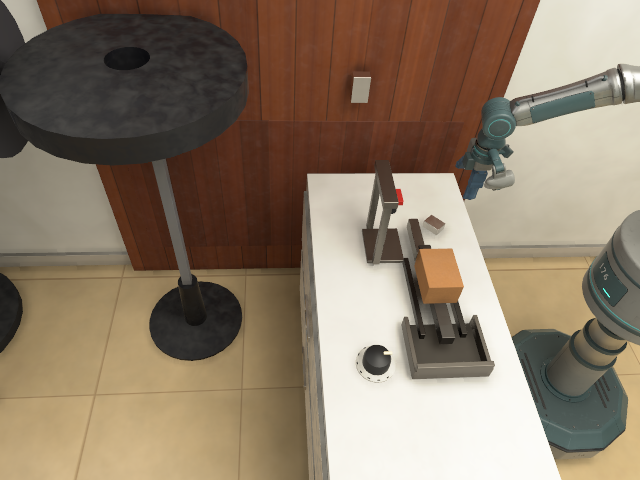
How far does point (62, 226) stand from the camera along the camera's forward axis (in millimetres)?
2341

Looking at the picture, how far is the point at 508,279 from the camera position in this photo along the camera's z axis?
2620 mm

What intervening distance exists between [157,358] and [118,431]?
33.1 cm

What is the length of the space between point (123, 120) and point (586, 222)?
226.0cm

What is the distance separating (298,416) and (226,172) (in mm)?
1038

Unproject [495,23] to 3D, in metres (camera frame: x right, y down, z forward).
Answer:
(0.574, -0.709, 1.674)

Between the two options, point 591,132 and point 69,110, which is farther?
point 591,132

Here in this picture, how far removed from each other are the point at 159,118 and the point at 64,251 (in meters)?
1.54

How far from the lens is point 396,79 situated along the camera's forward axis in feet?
5.93

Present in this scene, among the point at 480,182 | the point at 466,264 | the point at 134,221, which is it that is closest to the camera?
the point at 480,182

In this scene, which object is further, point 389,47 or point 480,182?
point 389,47

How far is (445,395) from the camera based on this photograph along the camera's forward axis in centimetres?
135.8

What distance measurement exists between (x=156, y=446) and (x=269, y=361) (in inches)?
21.93

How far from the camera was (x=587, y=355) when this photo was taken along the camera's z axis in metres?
1.81

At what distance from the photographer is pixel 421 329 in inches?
57.27

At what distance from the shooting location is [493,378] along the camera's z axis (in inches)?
55.04

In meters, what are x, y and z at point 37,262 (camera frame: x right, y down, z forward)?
(-1.375, 0.109, 2.489)

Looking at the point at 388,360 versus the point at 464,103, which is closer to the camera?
the point at 388,360

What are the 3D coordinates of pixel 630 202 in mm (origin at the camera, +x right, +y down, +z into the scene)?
(1501, -181, 2474)

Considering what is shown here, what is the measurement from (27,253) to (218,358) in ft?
3.56

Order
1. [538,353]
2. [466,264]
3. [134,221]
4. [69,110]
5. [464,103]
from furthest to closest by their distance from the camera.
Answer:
[134,221] > [538,353] > [464,103] > [466,264] > [69,110]

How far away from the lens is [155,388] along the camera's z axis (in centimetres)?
213.7

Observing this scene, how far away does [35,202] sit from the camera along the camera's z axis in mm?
2218
